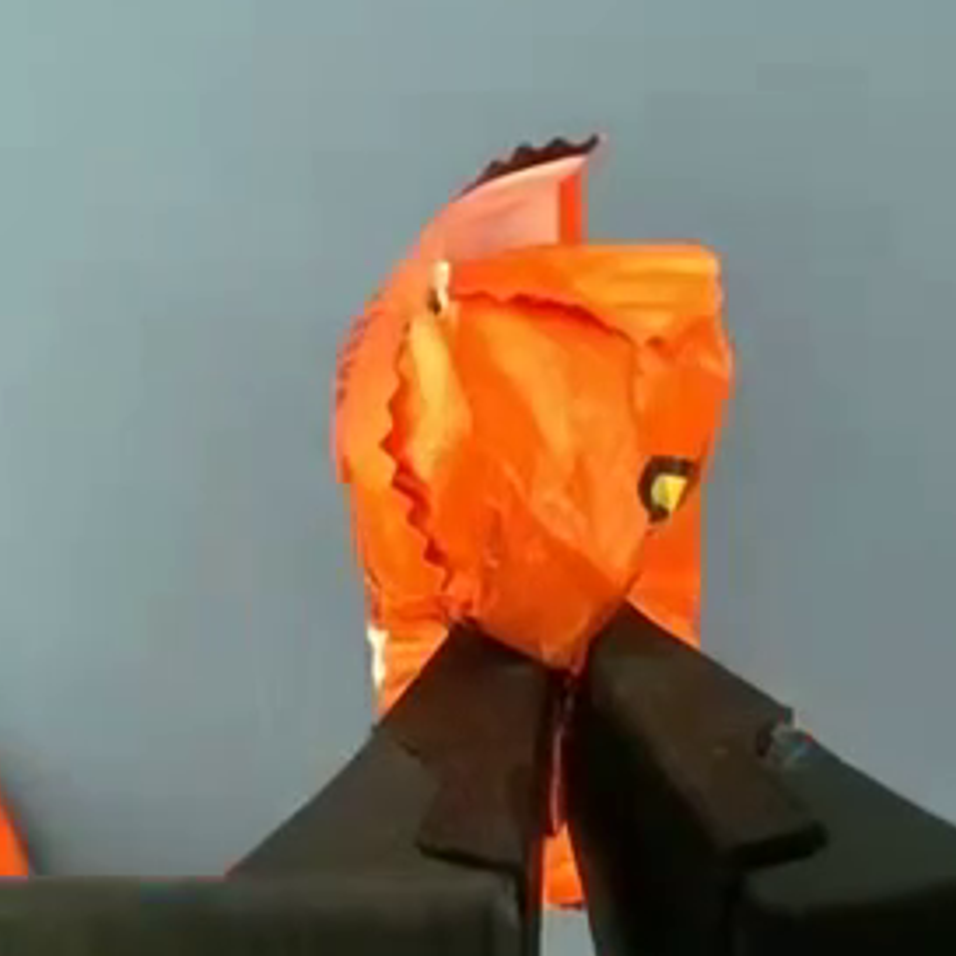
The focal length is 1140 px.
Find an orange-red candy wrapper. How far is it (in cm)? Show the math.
Location: (534, 386)
Edge pixels: (338, 448), (731, 379)
Size in the image = √((731 - 338)² + (448 - 379)²) = 399 px
Real size ≈ 3.2 cm
Depth = focal length · real size / size in the image = 1140 · 3.2 / 399 = 9.1 cm
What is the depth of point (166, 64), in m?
0.138
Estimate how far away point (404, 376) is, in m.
0.089
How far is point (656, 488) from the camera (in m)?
0.089
